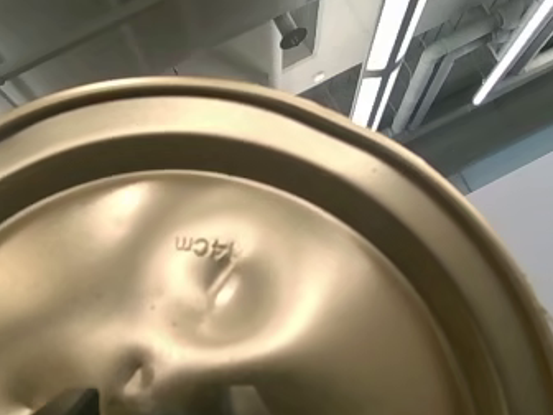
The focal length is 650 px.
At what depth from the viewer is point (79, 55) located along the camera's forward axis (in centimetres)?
173.0

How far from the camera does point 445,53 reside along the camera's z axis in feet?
10.987

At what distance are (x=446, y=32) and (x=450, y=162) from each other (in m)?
1.122

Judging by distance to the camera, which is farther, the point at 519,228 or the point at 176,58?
the point at 176,58

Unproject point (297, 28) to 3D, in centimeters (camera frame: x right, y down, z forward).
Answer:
(7.1, -65.4, 241.9)

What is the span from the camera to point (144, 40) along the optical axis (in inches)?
71.43

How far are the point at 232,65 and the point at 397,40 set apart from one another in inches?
23.83

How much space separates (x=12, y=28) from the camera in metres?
1.547

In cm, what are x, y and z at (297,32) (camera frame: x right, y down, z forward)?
(7.1, -64.4, 242.5)

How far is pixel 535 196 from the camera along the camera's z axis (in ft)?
1.344

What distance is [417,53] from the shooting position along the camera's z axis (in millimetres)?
3344

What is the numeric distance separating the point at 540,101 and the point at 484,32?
1188mm

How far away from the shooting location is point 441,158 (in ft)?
13.979

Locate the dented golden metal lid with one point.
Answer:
[349, 325]

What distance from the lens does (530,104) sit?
4266mm
